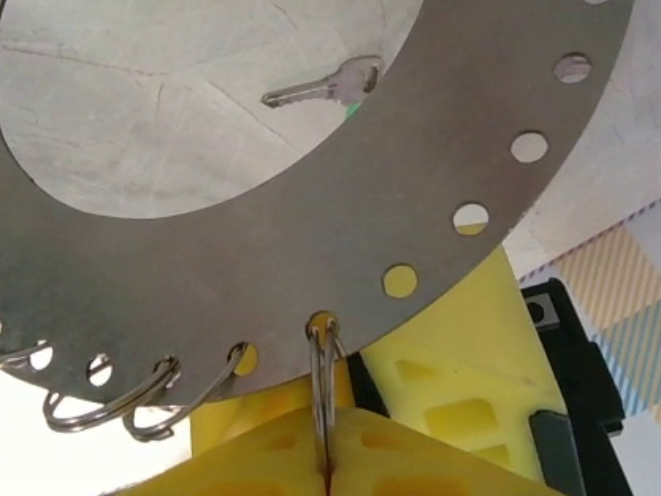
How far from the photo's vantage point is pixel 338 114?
0.28m

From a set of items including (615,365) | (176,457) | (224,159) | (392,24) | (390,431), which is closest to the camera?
(390,431)

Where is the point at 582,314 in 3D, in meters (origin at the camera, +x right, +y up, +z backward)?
(0.277, -0.073, -0.693)

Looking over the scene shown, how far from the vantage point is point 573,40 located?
0.08 meters

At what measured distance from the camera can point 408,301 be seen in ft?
0.28

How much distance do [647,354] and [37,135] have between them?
638mm

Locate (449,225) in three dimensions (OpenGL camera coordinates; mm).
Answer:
(17, 3, -89)

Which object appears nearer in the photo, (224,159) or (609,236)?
(224,159)

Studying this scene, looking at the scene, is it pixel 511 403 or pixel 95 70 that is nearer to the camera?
pixel 511 403

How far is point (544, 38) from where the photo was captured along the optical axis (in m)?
0.09

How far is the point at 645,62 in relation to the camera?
356 millimetres

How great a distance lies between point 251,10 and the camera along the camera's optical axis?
0.678 feet

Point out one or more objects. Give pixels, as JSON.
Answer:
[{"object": "keyring", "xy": [221, 252]}]

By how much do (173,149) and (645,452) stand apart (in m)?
0.60

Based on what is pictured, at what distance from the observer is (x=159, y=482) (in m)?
0.07

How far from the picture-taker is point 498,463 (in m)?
0.10

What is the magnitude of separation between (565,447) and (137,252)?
0.262ft

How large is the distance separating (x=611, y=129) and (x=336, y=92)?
0.24m
